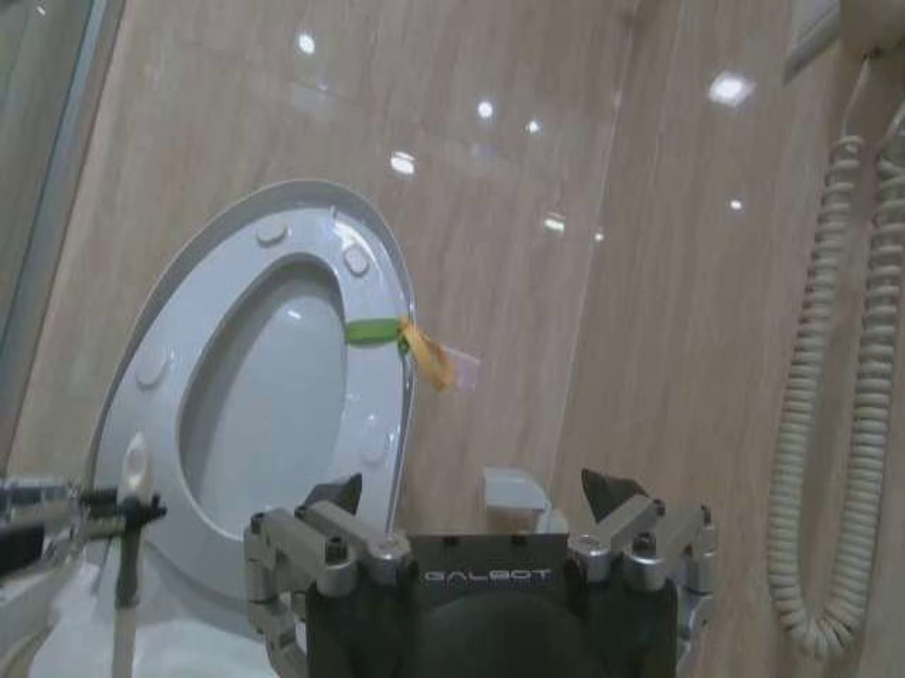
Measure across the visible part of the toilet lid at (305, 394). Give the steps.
Actual size ≈ 37.1 cm
Endpoints: (121, 367), (409, 410)
Size in pixels = √((409 - 121)² + (410 - 367)²) = 291 px
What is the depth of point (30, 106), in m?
0.860
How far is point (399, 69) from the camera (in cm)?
97.6
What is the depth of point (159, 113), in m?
0.951
